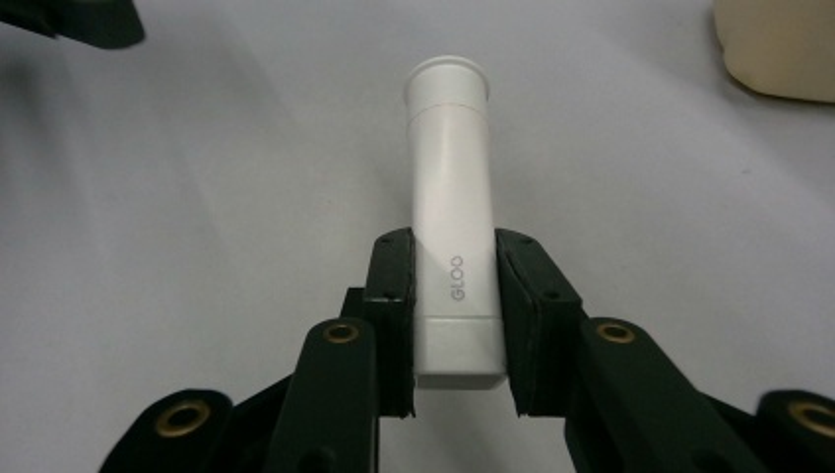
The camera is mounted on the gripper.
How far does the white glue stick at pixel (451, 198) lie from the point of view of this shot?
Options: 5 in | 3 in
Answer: 3 in
